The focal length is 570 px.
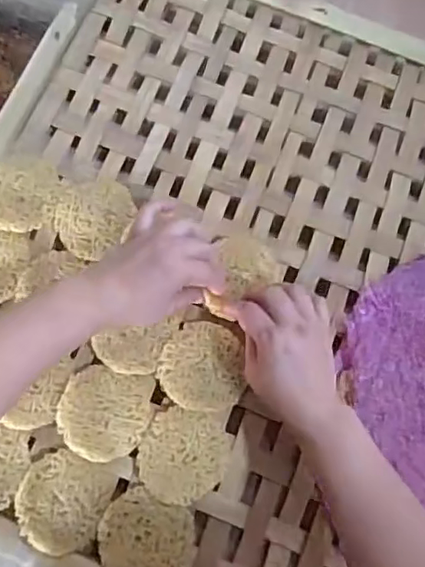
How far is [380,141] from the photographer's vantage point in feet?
1.918

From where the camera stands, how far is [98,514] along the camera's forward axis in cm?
48.5

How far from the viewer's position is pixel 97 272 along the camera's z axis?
44.4cm

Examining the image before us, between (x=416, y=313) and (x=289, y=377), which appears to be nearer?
(x=289, y=377)

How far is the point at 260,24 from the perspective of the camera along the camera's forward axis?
1.954ft

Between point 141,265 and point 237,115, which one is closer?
point 141,265

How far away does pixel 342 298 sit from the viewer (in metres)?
0.544

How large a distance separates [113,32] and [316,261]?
320 mm

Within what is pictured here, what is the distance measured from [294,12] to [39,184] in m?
0.329

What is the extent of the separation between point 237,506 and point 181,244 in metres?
0.236

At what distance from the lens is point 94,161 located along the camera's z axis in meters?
0.554

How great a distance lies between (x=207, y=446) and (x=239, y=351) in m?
0.087

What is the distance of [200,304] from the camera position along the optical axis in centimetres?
52.3

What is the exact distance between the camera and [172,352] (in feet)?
1.691

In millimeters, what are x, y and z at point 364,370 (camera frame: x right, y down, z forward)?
(136, 78, 522)

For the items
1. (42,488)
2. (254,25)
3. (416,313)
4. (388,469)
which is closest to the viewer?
(388,469)

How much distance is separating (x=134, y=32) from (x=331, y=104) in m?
0.221

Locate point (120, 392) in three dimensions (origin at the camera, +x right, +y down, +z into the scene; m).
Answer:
(-0.083, 0.096, 0.508)

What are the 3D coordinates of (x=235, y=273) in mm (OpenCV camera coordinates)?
(21, -10, 531)

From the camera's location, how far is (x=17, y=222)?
1.716 feet

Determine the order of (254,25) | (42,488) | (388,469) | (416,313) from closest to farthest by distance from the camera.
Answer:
(388,469)
(42,488)
(416,313)
(254,25)

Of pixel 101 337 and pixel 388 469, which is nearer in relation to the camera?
pixel 388 469

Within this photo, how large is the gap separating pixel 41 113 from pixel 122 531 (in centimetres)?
39.8
